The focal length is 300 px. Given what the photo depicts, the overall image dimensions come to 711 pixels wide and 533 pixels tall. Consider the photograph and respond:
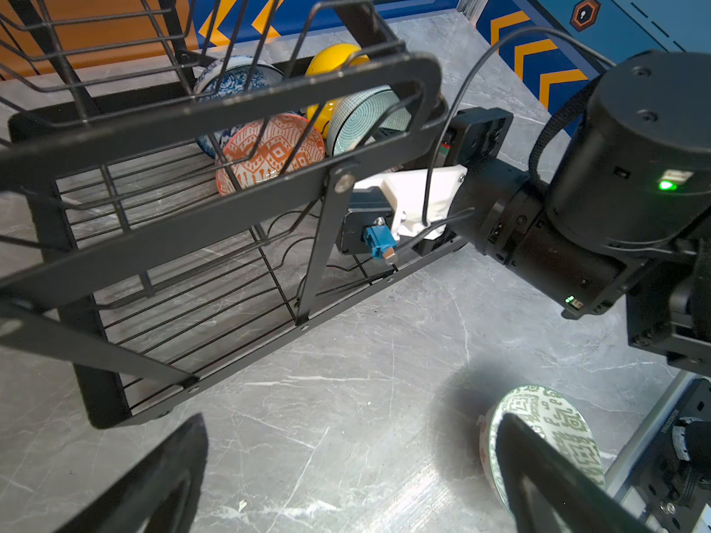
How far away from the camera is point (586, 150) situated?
0.424ft

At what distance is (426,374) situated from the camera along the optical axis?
0.34 meters

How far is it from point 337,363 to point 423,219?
7.24 inches

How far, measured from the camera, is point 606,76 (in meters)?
0.12

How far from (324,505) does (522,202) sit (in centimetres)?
28.7

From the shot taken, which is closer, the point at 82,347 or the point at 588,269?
the point at 82,347

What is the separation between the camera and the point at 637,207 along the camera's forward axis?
12.7 centimetres

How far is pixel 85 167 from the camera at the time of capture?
5.7cm

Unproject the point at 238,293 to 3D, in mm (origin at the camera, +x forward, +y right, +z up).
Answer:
(321, -126, -27)

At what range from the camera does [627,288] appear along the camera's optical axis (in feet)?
0.58

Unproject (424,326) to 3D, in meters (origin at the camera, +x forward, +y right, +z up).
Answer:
(0.358, 0.082, -0.067)

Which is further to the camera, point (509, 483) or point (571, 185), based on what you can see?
point (571, 185)

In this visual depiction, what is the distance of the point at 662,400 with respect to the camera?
15.67 inches

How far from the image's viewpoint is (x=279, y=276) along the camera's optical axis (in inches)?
13.25

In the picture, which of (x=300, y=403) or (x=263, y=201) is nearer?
(x=263, y=201)

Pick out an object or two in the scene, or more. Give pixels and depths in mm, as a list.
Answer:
- rack (97, 396): 217 mm

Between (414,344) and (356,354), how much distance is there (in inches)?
2.76

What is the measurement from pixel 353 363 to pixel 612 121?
0.28m
